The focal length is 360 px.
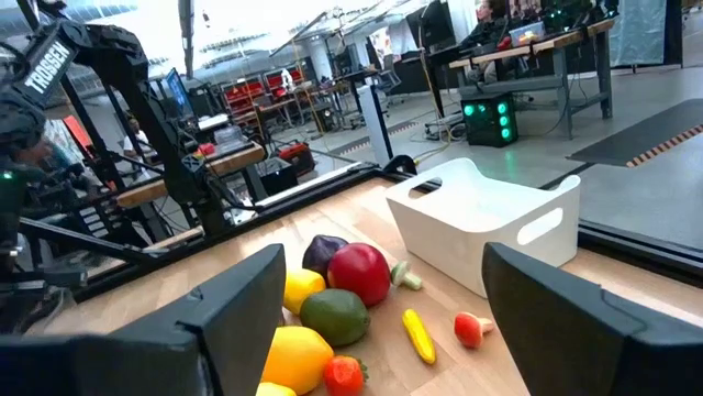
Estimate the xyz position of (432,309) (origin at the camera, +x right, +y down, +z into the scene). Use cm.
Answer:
(8.1, 10.9, 35.5)

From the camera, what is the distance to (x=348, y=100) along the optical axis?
207.89 inches

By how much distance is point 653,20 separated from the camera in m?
3.684

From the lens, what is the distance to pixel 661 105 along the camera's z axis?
3195 mm

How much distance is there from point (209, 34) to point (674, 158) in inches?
188.15

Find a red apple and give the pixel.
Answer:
(359, 271)

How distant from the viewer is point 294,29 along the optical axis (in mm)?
4818

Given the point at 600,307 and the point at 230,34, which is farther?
the point at 230,34

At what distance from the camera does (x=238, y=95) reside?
471.1 cm

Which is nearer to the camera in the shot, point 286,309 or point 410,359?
point 410,359

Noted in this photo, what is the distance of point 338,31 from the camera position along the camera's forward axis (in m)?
4.893

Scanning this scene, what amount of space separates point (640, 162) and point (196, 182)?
9.318 ft

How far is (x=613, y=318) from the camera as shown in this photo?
0.062 meters

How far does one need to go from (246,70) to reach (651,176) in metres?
4.404

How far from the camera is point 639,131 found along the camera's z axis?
112.80 inches

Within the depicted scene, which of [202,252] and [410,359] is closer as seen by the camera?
[410,359]

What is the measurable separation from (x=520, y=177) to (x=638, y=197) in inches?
30.91

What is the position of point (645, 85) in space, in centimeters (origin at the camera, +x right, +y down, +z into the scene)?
(320.1, -123.3, 386.0)
